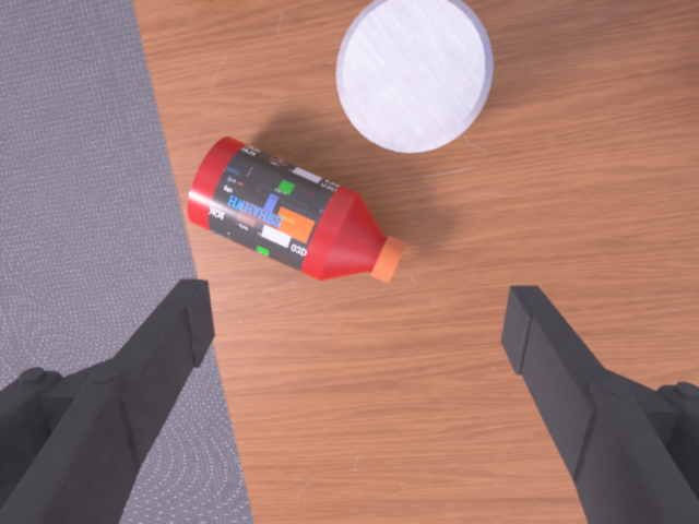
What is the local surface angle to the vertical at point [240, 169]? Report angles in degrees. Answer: 50 deg
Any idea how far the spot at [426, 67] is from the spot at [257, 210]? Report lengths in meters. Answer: 0.134 m
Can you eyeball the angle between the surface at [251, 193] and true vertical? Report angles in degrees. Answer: 71 deg
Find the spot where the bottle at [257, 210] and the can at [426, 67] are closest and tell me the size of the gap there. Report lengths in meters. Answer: 0.038 m
